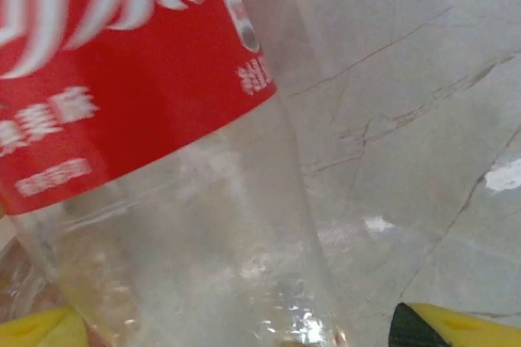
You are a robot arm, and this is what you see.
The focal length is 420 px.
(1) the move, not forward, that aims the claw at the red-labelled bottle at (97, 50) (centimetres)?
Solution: Left: 2 centimetres / up: 6 centimetres.
